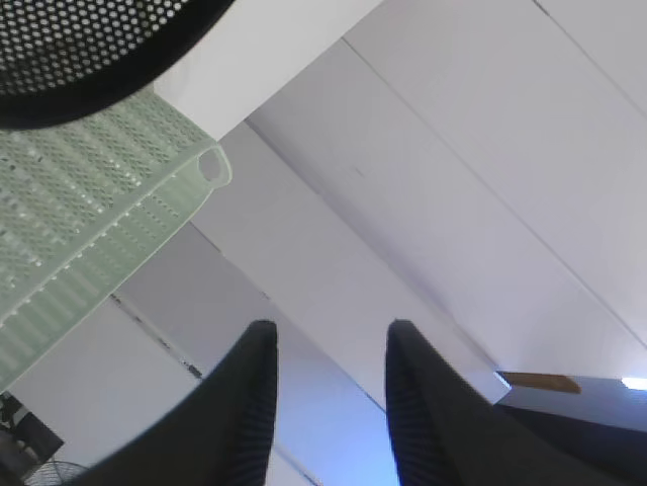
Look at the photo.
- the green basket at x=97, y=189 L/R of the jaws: Left
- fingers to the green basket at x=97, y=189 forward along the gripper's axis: 12 cm
